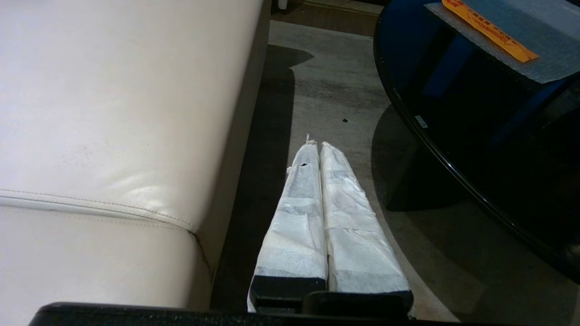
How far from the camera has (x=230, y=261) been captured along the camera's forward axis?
71.7 centimetres

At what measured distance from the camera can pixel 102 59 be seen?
1.392ft

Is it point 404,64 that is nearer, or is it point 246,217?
point 404,64

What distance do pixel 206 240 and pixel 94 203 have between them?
4.99 inches

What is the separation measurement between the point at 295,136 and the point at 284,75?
322 millimetres

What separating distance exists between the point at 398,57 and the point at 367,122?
52.7 cm

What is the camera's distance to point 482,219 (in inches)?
34.31

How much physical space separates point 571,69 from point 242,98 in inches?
25.91

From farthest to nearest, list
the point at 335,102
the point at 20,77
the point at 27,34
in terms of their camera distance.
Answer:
the point at 335,102, the point at 27,34, the point at 20,77

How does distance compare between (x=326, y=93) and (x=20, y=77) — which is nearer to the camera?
(x=20, y=77)

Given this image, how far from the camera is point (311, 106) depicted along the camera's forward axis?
1069mm

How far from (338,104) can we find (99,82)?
2.730 ft

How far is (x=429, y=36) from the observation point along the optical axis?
1.952ft

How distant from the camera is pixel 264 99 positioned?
105.9cm

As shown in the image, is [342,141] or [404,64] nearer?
[404,64]

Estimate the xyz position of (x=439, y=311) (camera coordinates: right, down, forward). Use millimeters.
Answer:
(365, 343, 708)

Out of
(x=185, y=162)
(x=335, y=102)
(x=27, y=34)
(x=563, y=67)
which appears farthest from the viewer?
(x=335, y=102)

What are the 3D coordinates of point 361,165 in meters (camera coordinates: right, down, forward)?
(0.232, -0.014, 0.937)

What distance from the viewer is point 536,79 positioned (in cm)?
54.1

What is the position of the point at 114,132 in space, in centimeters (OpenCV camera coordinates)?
(-21.5, -4.6, 35.9)

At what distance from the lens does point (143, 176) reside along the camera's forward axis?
33.3cm

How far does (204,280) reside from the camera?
0.350m

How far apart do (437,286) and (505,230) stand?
0.454 metres
